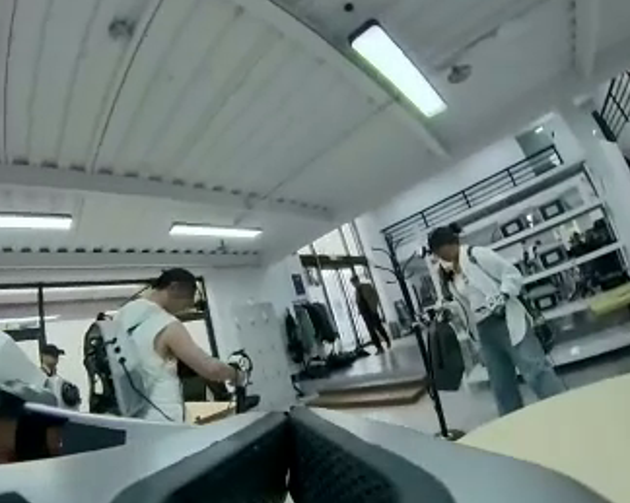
Work out which of the spot at pixel <415, 22> and the spot at pixel <35, 294> is closer to the camera.
(A) the spot at pixel <415, 22> (B) the spot at pixel <35, 294>
A
I'd like the distance from the camera to the spot at pixel <236, 100>.
(A) 2.19m (B) 1.27m (C) 3.78m (D) 0.74m
A
How far does the spot at pixel <30, 232> lie from the point of view of this shot?
(A) 5.40m (B) 22.67m (C) 2.63m (D) 11.06m
C
Which is further off, the spot at pixel <205, 202> or the spot at pixel <140, 150>?
(A) the spot at pixel <205, 202> (B) the spot at pixel <140, 150>
A
